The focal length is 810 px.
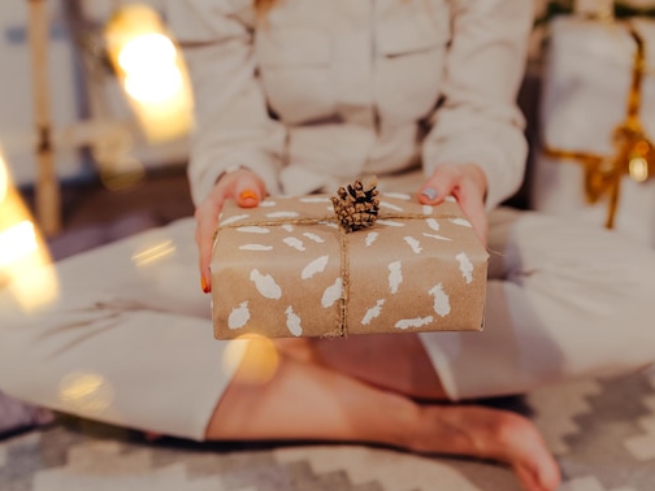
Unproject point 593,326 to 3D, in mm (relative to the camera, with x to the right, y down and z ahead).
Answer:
(330, 101, 996)

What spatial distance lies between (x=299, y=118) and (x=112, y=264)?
0.32 meters

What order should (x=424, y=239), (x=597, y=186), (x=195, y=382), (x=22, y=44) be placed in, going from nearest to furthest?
(x=424, y=239) < (x=195, y=382) < (x=597, y=186) < (x=22, y=44)

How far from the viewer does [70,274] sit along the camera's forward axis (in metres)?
1.06

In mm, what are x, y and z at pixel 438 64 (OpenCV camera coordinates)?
(153, -250, 1110)

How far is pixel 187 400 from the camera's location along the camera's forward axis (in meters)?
1.02

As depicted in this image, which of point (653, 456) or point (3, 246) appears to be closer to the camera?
point (653, 456)

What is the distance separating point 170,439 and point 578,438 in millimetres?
552

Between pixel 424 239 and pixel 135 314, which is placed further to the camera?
pixel 135 314

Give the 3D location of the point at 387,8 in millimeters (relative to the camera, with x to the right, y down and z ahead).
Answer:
(81, -318, 1081)

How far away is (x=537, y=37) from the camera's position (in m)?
1.80

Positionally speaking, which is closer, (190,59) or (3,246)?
(190,59)

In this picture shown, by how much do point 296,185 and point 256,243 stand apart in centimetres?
40

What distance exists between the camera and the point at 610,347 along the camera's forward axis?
101 centimetres

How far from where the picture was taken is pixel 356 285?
0.69 metres

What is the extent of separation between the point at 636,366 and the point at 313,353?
421mm

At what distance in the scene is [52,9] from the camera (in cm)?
179

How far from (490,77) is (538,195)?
0.51 m

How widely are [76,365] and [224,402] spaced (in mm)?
189

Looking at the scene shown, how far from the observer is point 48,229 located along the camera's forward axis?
1716mm

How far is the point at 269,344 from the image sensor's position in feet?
3.49

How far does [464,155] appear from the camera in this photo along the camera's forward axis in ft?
3.30

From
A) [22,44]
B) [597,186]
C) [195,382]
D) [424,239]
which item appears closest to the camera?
[424,239]
